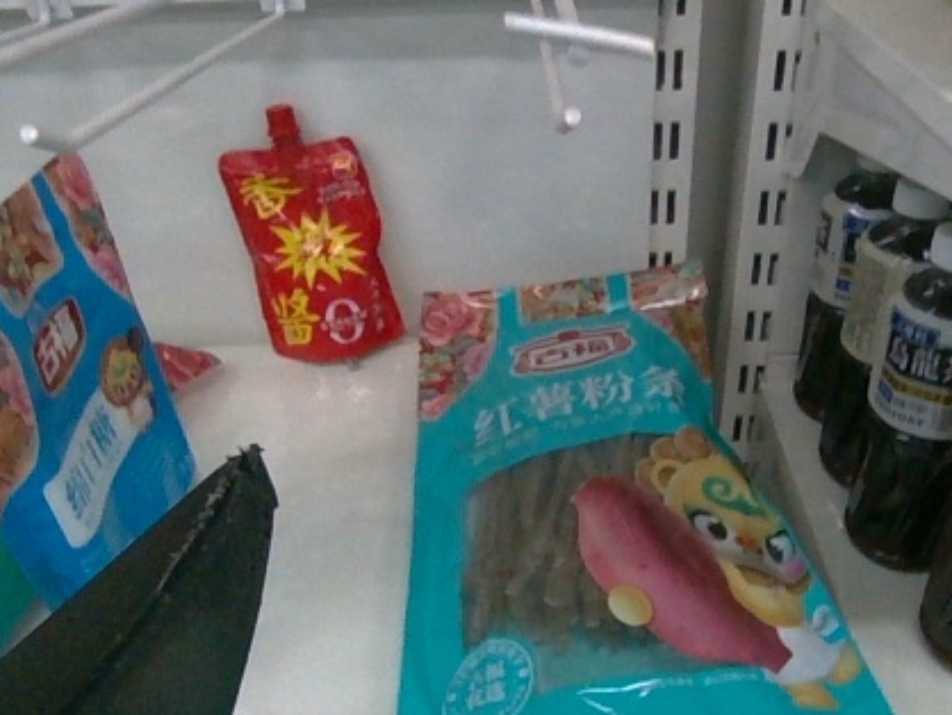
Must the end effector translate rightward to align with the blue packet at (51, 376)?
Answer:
no
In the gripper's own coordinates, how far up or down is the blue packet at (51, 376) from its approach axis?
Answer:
0.138 m down
